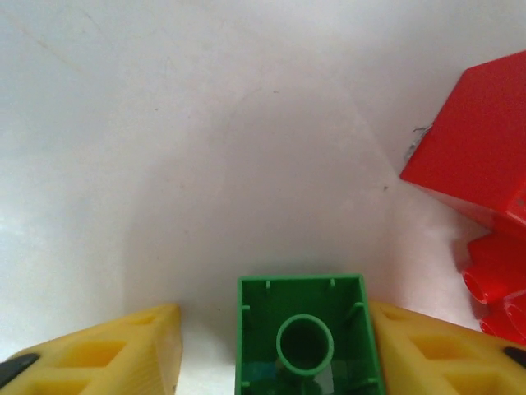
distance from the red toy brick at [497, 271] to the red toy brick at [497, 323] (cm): 1.9
